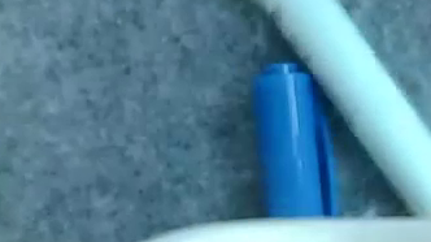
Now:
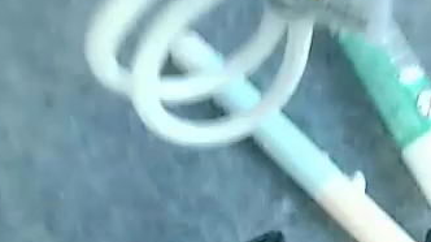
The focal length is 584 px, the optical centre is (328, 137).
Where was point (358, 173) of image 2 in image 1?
out of view
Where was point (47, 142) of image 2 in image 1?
out of view
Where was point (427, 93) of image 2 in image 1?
out of view
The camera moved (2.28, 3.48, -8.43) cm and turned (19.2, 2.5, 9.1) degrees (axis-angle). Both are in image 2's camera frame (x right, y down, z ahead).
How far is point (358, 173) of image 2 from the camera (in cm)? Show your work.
In image 1: out of view, so can't triangulate
Depth ≈ 20.0 cm
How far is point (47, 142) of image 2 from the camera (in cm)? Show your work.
In image 1: out of view, so can't triangulate
Depth ≈ 19.4 cm
